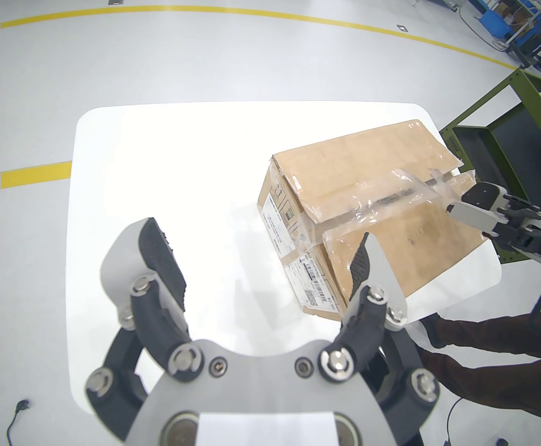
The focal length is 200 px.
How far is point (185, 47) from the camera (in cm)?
140.5
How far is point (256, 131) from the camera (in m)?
0.489
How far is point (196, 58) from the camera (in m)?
1.387
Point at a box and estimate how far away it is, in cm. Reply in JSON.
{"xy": [380, 181], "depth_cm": 28.0}
